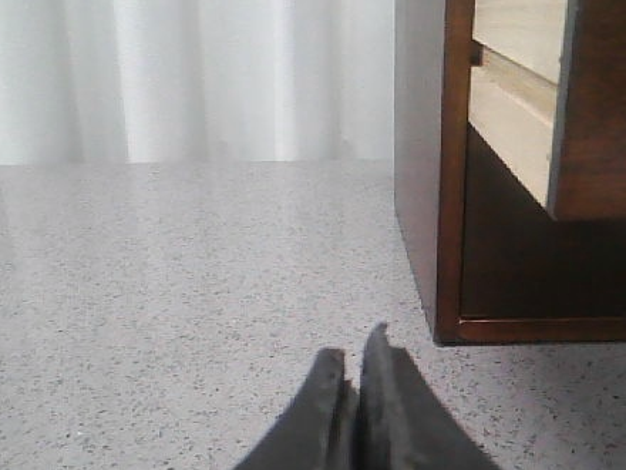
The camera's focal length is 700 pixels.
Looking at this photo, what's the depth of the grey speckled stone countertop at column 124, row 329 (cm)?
39.1 cm
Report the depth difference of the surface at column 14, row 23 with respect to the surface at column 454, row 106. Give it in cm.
40.4 cm
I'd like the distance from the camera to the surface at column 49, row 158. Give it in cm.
77.0 cm
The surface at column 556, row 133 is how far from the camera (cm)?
18.6 cm
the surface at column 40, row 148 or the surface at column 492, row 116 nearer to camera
The surface at column 492, row 116
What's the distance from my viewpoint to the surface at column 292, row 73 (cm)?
73.4 cm
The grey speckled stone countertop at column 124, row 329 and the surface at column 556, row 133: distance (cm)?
27.7 cm
